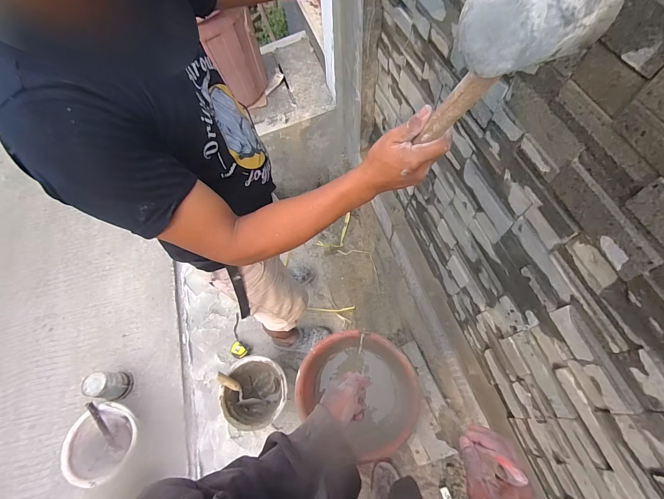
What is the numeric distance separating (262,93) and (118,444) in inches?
63.38

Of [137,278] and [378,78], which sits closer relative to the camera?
[378,78]

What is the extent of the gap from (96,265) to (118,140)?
148.3cm

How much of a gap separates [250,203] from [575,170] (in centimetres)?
56.2

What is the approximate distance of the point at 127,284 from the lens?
1.510m

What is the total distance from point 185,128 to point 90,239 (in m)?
1.642

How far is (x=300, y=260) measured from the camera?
150.1 centimetres

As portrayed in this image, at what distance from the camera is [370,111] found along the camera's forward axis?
4.178ft

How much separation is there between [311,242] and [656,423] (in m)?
1.241

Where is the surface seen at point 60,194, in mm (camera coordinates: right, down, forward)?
(-319, -64, 369)

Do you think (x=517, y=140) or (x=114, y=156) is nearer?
(x=114, y=156)

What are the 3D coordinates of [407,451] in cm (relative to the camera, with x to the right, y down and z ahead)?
(27.6, 73.4, 114.3)

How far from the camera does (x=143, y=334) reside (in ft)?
4.569

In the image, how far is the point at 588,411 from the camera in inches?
25.00

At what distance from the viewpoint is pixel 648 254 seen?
0.434 meters

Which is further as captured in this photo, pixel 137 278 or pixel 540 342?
pixel 137 278

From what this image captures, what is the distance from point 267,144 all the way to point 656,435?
5.044ft

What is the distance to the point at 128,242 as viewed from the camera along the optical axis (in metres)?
1.576

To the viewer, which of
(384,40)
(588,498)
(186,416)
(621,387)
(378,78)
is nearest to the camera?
(621,387)

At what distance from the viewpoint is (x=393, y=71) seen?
1.021m

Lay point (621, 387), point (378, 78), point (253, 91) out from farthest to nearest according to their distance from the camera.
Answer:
1. point (253, 91)
2. point (378, 78)
3. point (621, 387)

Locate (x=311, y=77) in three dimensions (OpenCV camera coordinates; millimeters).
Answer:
(-99, -852, 1558)

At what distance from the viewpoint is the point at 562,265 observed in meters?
0.595
